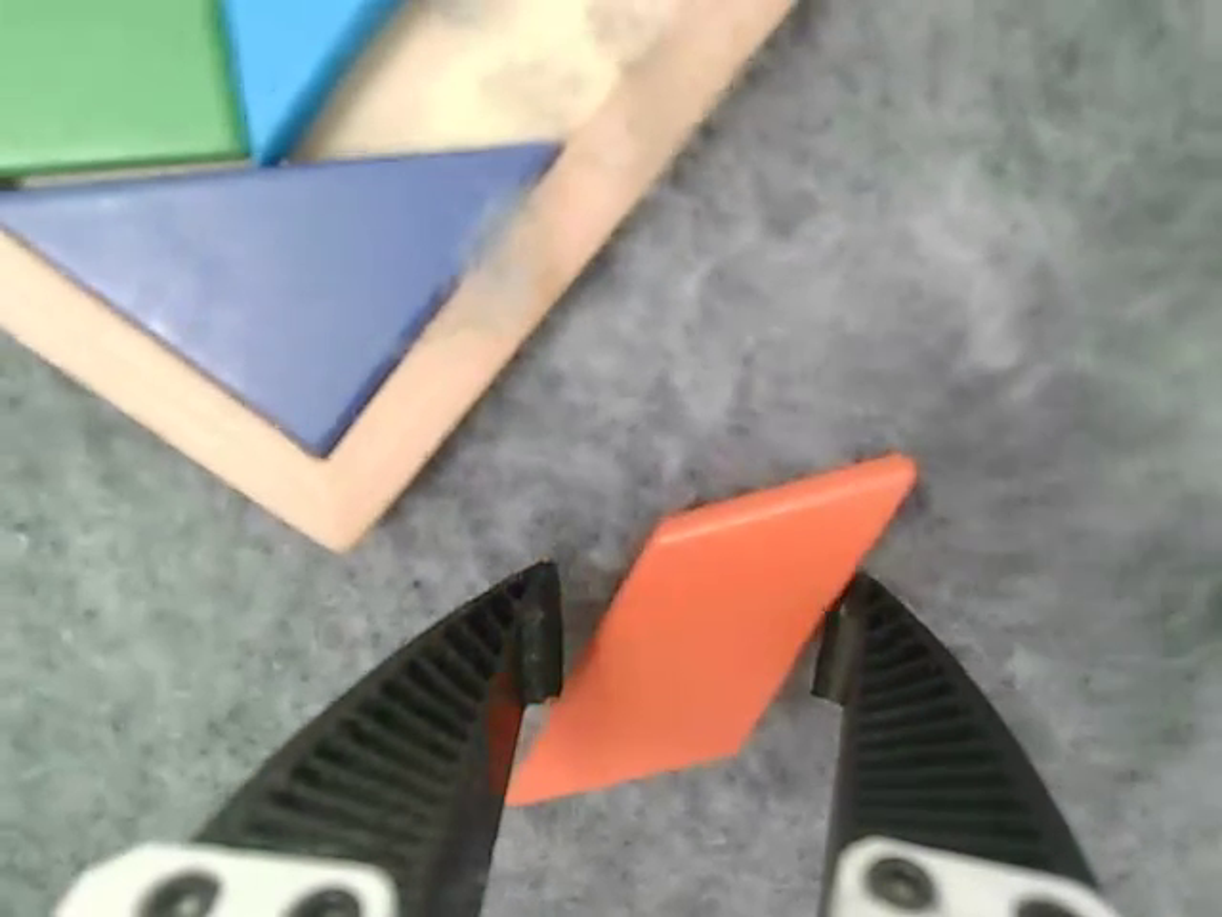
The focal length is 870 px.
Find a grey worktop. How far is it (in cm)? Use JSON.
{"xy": [993, 287], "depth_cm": 11.7}
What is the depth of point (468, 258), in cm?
10.9
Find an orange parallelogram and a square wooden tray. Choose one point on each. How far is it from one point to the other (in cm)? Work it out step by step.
Orange parallelogram: pixel (736, 591), depth: about 12.1 cm
Square wooden tray: pixel (485, 356), depth: about 11.3 cm
Offset in the image plane: about 4.7 cm
Depth offset = 12.1 - 11.3 = 0.8 cm
Straight-line distance = sqrt(offset in the image plane^2 + depth offset^2) = sqrt(4.7^2 + 0.8^2) = 4.8 cm
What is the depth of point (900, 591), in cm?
13.1
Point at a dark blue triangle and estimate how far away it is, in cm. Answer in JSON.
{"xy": [268, 268], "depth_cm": 11.0}
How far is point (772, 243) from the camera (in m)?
0.115
